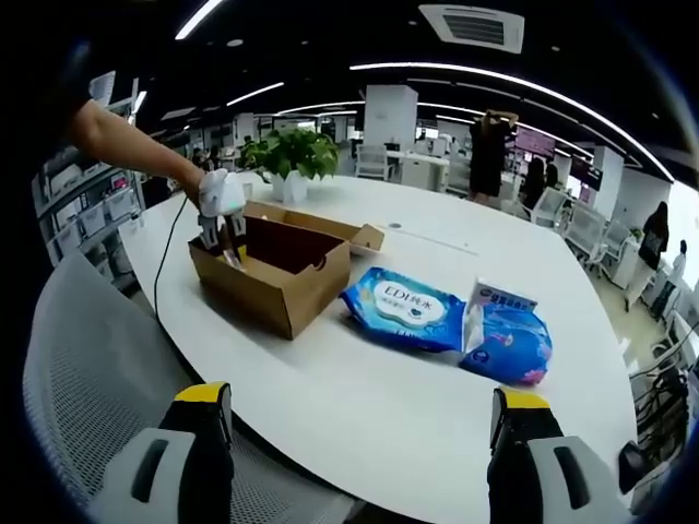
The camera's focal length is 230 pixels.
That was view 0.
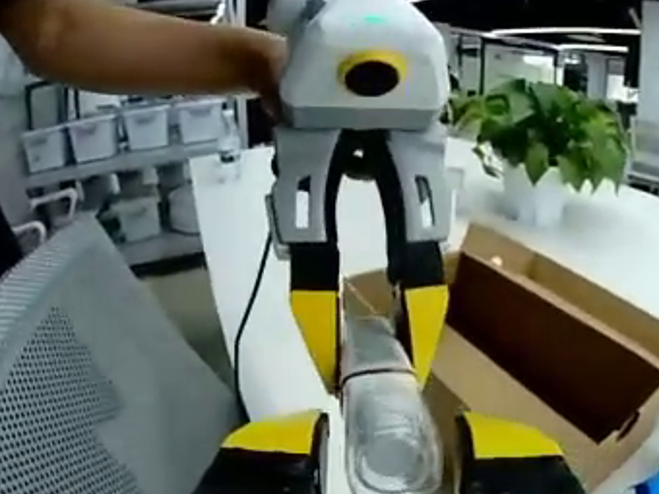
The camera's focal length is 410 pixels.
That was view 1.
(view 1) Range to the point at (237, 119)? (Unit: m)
2.148 metres.
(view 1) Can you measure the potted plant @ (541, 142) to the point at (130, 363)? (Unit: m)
0.706 metres.
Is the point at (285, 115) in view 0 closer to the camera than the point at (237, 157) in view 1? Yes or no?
No.
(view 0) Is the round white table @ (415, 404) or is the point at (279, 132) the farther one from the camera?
The point at (279, 132).
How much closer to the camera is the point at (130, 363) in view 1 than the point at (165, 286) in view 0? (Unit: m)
0.129 metres.
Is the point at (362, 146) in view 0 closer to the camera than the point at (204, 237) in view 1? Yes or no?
No.
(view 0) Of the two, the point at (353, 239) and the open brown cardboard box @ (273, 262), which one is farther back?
The open brown cardboard box @ (273, 262).
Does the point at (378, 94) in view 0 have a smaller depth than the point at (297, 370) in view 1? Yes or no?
No.
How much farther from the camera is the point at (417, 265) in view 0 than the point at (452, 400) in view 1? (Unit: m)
0.223 metres.
